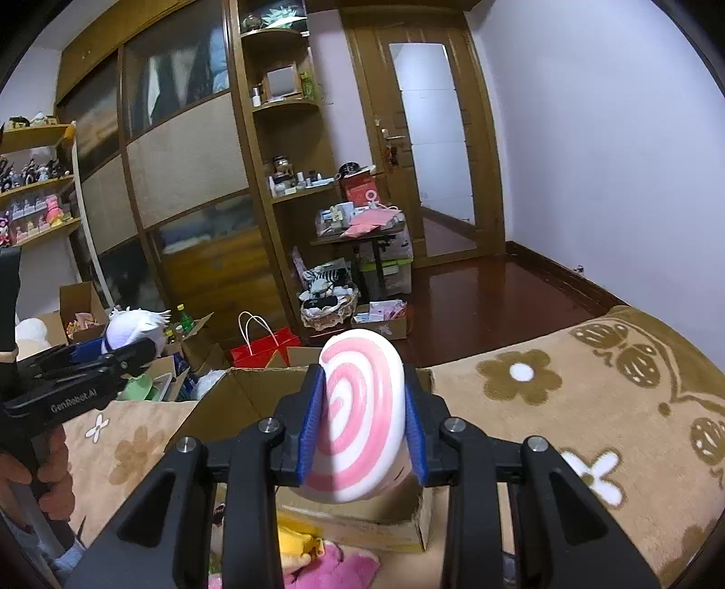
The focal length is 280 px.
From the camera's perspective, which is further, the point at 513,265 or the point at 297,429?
the point at 513,265

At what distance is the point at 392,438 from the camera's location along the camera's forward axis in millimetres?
88

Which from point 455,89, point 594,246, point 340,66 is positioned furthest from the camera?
point 455,89

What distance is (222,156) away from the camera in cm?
97.6

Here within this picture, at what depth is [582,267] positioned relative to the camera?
3.845ft

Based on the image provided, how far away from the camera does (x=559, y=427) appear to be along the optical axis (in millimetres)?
232

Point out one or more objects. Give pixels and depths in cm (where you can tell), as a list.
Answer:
- pink-and-white swirl plush (358, 422): 9.7 cm
- pink plush (336, 566)
- beige floral blanket (590, 407): 23.2 cm

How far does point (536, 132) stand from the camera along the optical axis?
1.185 meters

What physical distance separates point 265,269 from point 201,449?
4.297ft

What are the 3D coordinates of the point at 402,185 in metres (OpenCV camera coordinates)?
(0.260, -0.735, 1.660)

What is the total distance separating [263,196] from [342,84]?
0.988 m

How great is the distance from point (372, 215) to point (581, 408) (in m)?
0.975

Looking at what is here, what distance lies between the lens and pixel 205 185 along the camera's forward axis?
1.017m

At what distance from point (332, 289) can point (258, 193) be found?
0.536 metres

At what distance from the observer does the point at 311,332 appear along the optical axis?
1.222 metres

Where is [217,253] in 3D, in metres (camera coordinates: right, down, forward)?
(-0.716, -0.233, 1.248)

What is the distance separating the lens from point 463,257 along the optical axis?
1941mm

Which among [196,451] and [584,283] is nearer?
[196,451]
